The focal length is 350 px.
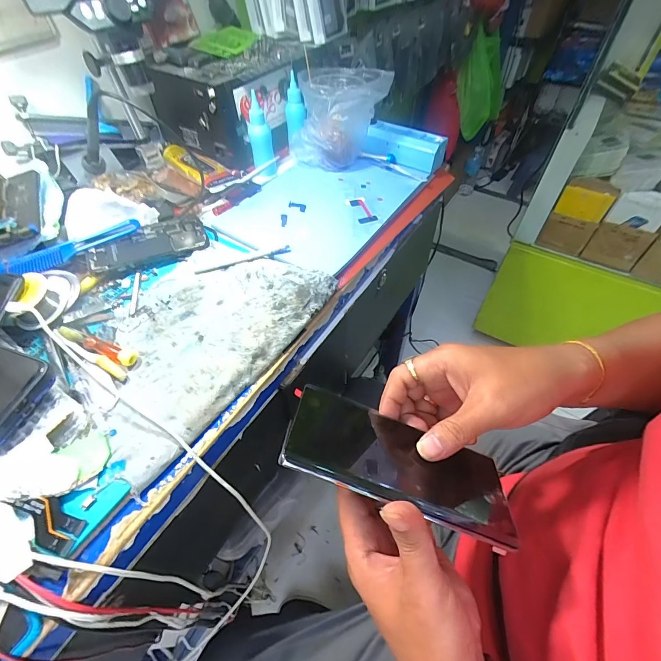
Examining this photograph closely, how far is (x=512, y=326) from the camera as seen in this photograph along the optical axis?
1239 mm

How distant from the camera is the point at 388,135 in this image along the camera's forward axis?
585 mm

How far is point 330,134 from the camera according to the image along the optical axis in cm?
52.1

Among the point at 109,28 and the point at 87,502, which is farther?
the point at 109,28

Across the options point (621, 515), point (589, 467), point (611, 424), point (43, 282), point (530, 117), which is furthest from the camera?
point (530, 117)

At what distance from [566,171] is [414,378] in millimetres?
896

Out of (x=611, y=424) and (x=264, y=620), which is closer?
(x=611, y=424)

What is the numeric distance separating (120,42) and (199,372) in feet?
1.50

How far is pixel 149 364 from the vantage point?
363 millimetres

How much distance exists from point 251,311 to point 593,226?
37.25 inches

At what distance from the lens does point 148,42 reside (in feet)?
1.75

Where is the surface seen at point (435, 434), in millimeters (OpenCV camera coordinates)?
(76, 75, 253)

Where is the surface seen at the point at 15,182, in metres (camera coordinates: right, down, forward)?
(-0.421, -0.198, 0.467)

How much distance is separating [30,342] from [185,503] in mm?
248

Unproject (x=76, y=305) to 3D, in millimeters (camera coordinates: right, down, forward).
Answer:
(-291, -29, 400)

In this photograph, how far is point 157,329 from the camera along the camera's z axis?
391 mm

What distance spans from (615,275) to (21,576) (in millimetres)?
1260

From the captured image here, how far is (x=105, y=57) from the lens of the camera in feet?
1.64

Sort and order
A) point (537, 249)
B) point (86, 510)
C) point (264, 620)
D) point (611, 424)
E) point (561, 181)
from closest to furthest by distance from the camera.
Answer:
point (86, 510)
point (611, 424)
point (264, 620)
point (561, 181)
point (537, 249)

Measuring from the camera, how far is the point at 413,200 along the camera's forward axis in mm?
555

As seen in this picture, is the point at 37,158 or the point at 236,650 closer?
the point at 236,650

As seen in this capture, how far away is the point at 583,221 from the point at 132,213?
3.362 feet

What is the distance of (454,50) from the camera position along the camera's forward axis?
1.39m
